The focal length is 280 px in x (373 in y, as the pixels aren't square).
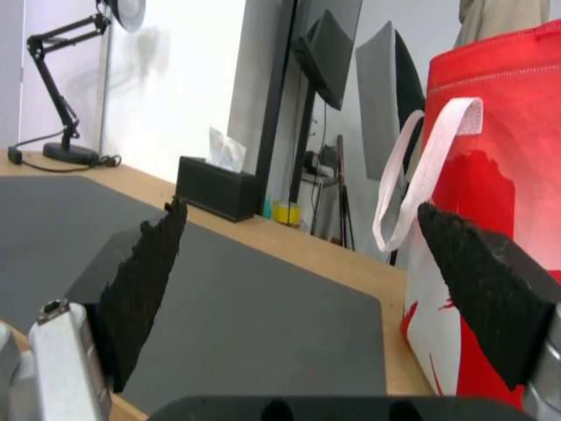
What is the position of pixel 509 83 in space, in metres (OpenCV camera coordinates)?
(0.167, -0.072, 0.207)

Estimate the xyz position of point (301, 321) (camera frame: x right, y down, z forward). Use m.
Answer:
(0.029, 0.121, 0.421)

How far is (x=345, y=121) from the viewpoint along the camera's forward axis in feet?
9.718

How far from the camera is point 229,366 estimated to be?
30.8 cm

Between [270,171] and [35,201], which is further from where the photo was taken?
[270,171]

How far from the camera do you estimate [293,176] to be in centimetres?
150.9

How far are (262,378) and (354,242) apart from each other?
9.332 ft

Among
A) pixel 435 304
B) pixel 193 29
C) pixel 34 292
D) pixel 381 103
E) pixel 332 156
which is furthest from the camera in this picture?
pixel 332 156

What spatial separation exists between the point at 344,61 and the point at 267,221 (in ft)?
2.894

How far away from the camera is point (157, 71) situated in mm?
994

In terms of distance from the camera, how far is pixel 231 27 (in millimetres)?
893

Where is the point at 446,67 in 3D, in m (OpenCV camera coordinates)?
(0.145, -0.096, 0.249)

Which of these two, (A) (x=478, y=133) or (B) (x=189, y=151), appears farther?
(B) (x=189, y=151)

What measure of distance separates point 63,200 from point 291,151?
0.993 meters

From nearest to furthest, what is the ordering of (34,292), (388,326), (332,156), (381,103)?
1. (34,292)
2. (388,326)
3. (381,103)
4. (332,156)

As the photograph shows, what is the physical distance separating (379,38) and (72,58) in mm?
1489

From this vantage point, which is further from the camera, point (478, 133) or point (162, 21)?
point (162, 21)

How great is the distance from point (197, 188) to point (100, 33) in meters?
0.485

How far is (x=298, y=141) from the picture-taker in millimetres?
1485

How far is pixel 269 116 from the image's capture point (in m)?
1.012

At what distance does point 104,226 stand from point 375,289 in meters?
0.547

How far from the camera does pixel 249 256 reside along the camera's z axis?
1.868 ft

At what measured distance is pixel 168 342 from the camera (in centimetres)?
31.2
